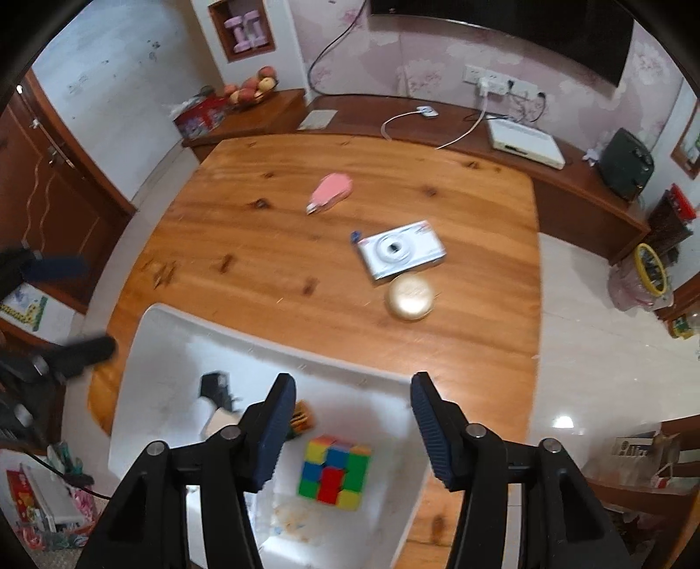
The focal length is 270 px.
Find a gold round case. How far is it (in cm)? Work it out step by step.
Location: (409, 298)
Edges: (385, 294), (434, 300)
Apparent size = sqrt((434 - 385)^2 + (300 - 294)^2) = 49 px
Actual size ≈ 5.3 cm
Depth = focal length * actual size / apparent size = 270 * 5.3 / 49 = 29.2 cm
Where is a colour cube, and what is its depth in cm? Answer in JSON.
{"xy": [335, 473], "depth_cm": 18.8}
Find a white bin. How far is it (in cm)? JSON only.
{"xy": [263, 347], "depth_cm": 21.0}
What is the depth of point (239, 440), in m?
0.070
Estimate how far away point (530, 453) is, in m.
0.061
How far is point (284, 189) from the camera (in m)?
0.378
